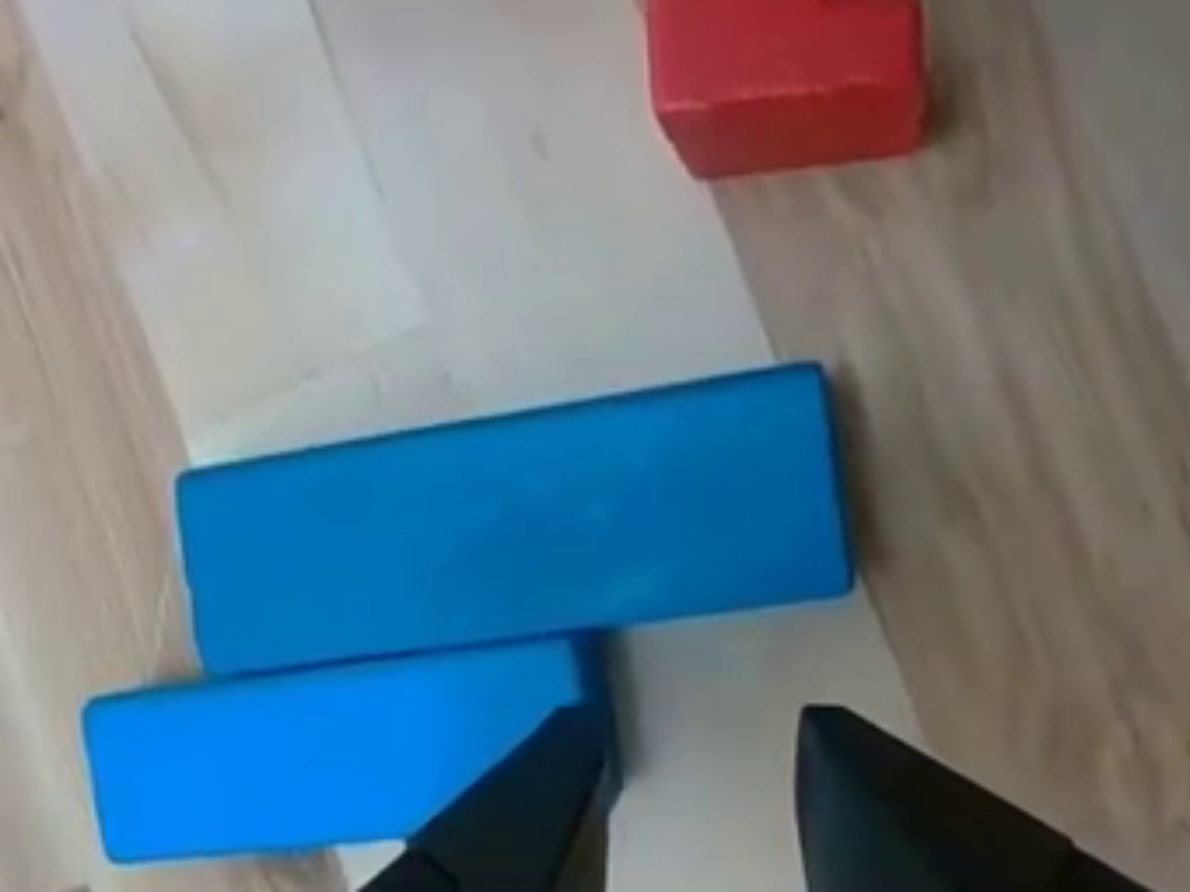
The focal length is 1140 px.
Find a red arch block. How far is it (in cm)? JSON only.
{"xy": [778, 61], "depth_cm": 12.0}
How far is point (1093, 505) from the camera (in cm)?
14.5
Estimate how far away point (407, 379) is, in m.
0.164
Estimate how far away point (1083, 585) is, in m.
0.146
